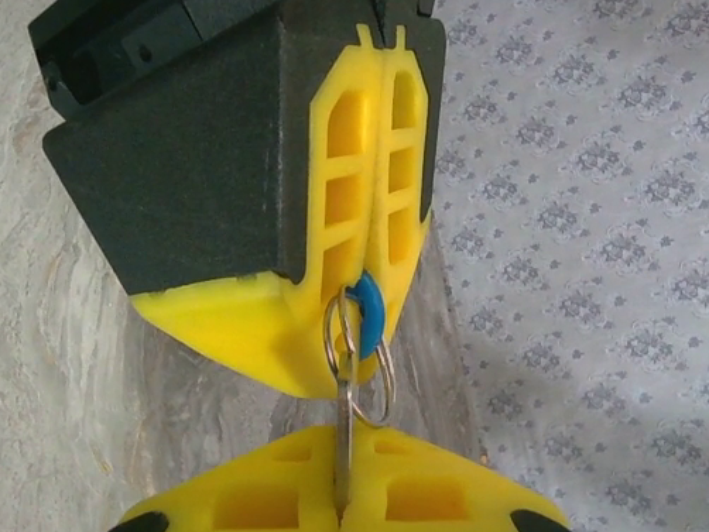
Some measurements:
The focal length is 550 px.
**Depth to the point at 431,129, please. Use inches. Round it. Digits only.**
4

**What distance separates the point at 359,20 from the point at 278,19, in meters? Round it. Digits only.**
0.02

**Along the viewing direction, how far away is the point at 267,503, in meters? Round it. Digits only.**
0.07

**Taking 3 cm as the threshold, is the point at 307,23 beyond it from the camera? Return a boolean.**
true

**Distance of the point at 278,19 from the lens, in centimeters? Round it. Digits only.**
7

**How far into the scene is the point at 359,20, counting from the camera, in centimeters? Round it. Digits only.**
8

